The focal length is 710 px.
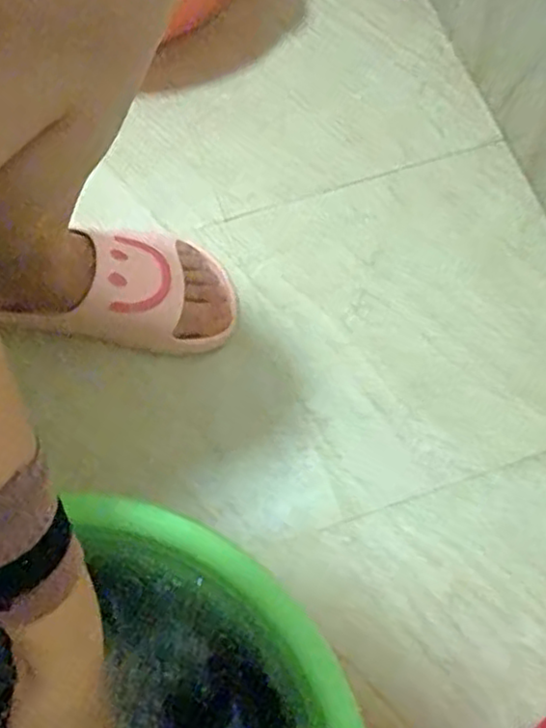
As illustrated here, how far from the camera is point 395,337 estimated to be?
2.152ft

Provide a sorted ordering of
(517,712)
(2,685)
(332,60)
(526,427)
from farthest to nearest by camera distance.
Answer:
1. (332,60)
2. (526,427)
3. (517,712)
4. (2,685)

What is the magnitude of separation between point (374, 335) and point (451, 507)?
0.522 feet

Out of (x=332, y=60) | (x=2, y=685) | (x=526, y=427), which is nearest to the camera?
(x=2, y=685)

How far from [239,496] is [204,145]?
0.34 meters

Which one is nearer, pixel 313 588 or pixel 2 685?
pixel 2 685

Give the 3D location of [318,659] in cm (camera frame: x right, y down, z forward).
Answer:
(2.6, 18.4, 45.5)

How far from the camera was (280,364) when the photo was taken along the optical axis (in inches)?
24.97

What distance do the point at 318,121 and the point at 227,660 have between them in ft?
1.68

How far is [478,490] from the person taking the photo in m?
0.63

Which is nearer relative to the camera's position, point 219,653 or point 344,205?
point 219,653

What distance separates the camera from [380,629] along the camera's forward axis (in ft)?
1.90

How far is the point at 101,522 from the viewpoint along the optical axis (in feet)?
1.50

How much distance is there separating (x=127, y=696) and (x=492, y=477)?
0.35 m

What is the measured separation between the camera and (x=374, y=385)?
64.0 centimetres

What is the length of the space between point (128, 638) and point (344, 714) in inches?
5.51

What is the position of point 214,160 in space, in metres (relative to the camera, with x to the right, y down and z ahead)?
(-0.059, -0.197, 0.690)

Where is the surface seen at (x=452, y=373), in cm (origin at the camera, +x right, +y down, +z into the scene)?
(15.2, 0.8, 65.3)

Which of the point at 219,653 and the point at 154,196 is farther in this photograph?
the point at 154,196

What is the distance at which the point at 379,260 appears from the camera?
2.230 ft

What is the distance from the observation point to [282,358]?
636mm

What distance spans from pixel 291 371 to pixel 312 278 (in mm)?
92

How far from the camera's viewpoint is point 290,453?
24.15 inches
